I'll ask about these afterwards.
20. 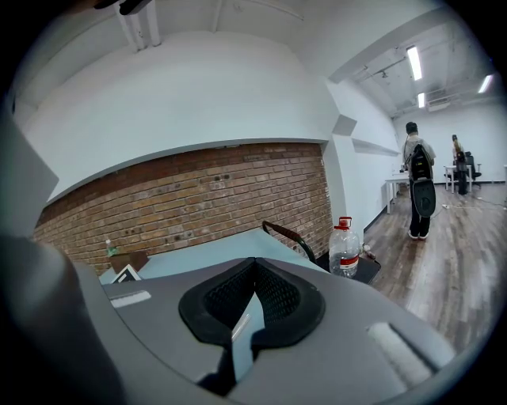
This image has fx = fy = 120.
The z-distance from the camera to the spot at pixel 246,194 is 0.898 m.
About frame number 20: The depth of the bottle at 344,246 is 0.748 m.
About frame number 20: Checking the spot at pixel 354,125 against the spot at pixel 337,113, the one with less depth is the spot at pixel 337,113.
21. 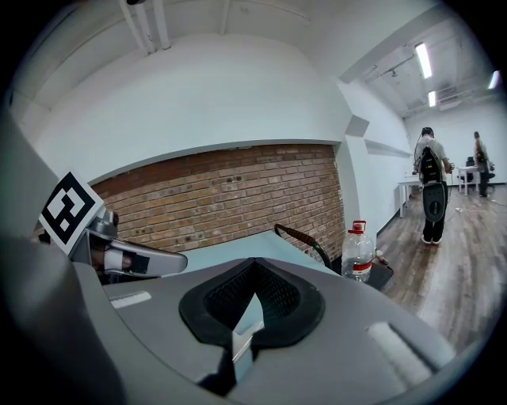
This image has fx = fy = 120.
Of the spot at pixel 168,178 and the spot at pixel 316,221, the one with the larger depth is the spot at pixel 316,221.
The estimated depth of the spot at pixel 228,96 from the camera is 0.686 m.
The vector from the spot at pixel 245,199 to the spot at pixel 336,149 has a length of 1.083 m.
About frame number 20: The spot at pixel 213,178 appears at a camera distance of 0.817 m.
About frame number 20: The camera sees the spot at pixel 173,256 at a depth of 0.634 m.
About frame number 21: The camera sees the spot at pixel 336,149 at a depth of 1.060 m.
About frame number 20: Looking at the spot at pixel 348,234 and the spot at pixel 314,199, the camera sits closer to the spot at pixel 348,234.
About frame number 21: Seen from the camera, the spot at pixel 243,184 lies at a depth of 0.857 m.
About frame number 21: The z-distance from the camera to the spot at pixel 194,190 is 0.768 m.
